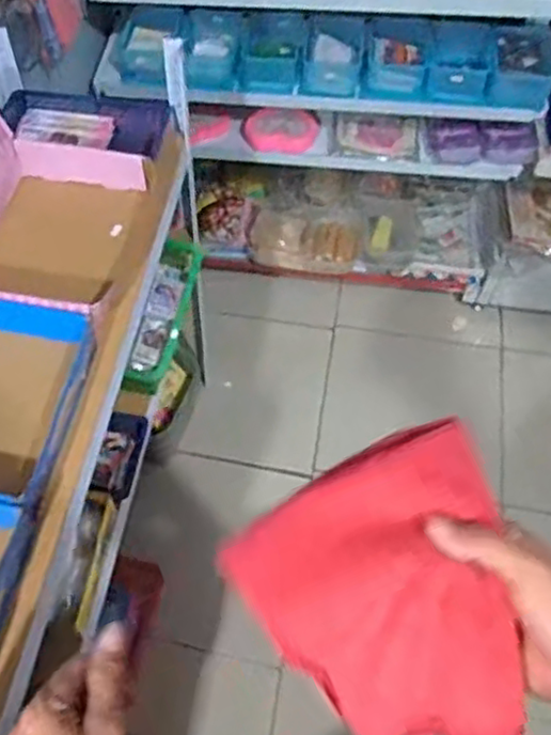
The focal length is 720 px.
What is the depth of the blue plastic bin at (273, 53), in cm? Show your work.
Endpoints: (274, 12), (274, 94)
Real span ≈ 16.3 cm
Span in the image = 94 - 12 = 82 px
Depth = focal length × real span / span in the image = 720 × 16.3 / 82 = 143.1 cm
